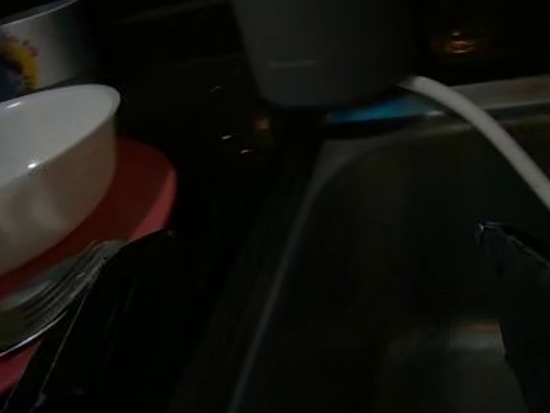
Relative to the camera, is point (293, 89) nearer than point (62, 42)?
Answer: yes
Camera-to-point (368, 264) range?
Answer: 31.9 cm
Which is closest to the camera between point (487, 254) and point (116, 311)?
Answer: point (116, 311)
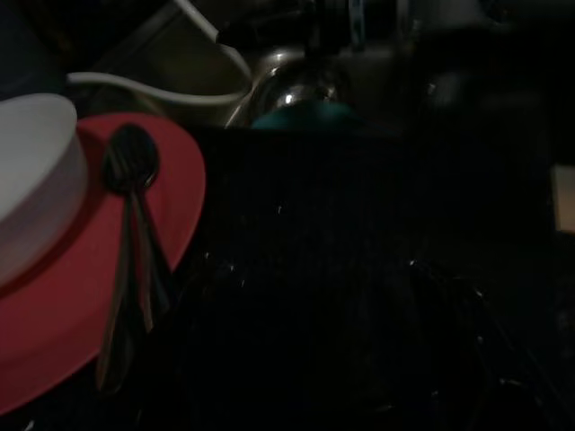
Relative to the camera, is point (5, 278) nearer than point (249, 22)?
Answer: yes
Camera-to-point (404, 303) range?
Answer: 16.1 cm
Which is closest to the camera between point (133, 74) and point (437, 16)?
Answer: point (437, 16)
